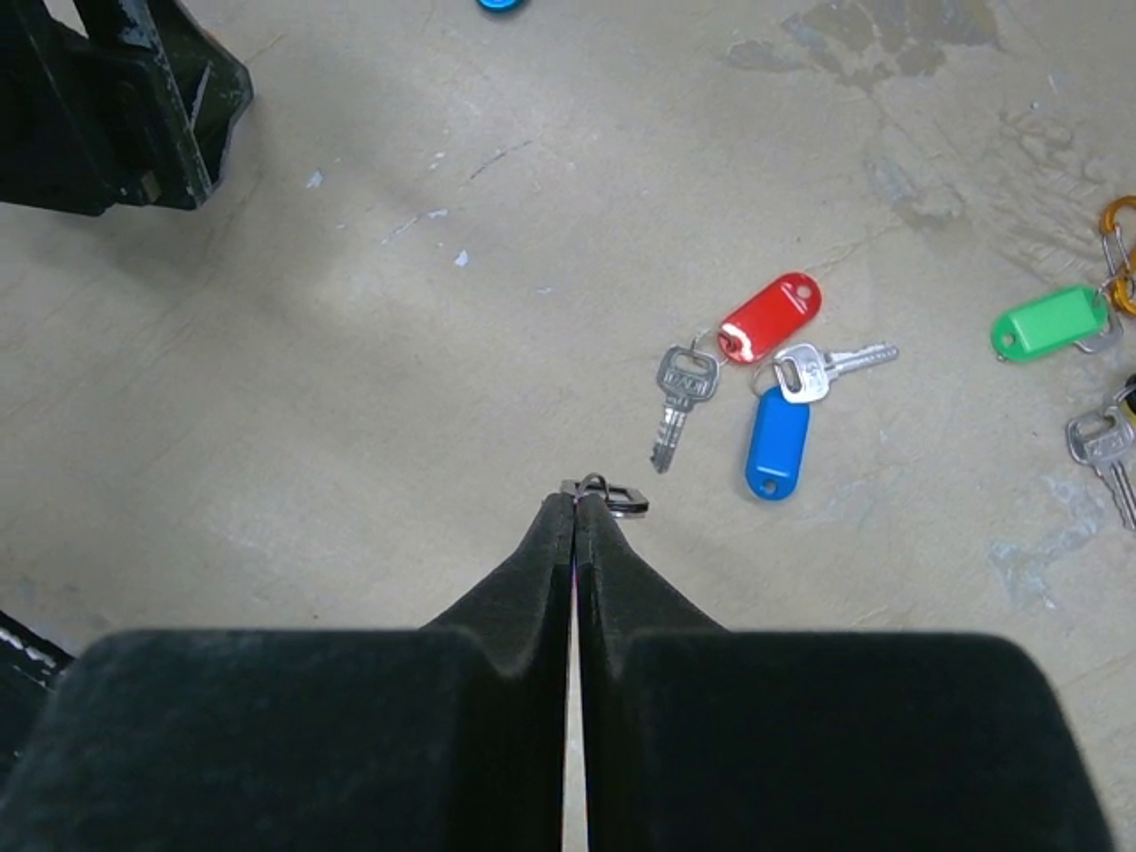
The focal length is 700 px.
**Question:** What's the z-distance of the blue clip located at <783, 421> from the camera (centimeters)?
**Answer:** Close to 28.6 cm.

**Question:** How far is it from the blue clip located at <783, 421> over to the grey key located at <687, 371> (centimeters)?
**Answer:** Straight line: 4.4 cm.

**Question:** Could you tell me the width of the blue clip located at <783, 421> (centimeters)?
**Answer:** The blue clip located at <783, 421>: about 2.2 cm.

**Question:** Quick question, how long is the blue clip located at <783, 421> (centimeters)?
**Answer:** It's 4.1 cm long.

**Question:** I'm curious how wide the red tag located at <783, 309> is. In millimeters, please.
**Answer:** Roughly 22 mm.

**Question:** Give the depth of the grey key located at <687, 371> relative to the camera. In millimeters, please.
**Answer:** The depth is 292 mm.

